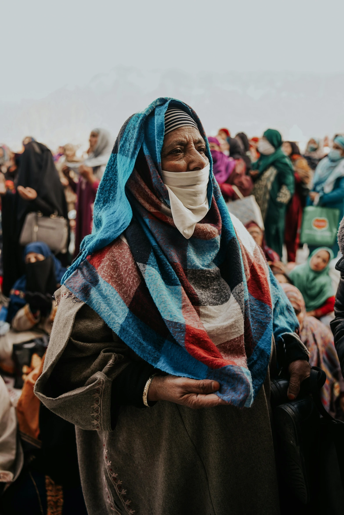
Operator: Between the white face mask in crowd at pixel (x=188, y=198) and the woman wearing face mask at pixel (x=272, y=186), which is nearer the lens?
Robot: The white face mask in crowd
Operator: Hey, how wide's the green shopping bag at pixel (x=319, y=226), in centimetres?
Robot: 29 centimetres
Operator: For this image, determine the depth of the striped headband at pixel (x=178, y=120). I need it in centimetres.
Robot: 159 centimetres
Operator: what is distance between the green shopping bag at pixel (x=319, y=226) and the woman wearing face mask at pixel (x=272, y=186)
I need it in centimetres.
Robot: 47 centimetres
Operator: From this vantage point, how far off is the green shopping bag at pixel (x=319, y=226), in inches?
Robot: 154 inches
